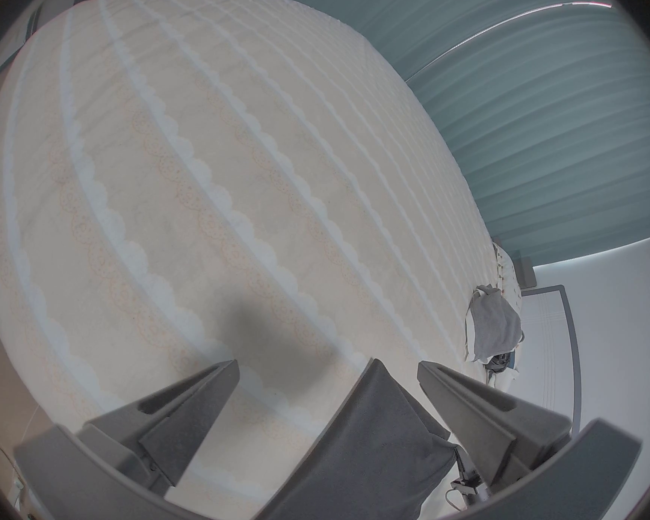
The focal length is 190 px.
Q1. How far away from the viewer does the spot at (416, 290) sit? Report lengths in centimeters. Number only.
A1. 27.6

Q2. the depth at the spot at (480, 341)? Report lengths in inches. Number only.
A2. 14.7

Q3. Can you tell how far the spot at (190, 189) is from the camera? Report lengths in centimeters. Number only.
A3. 12.7

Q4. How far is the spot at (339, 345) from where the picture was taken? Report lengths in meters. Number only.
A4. 0.174

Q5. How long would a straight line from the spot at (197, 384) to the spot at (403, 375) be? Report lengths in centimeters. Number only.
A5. 24.4

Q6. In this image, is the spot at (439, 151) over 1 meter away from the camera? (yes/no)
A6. No.

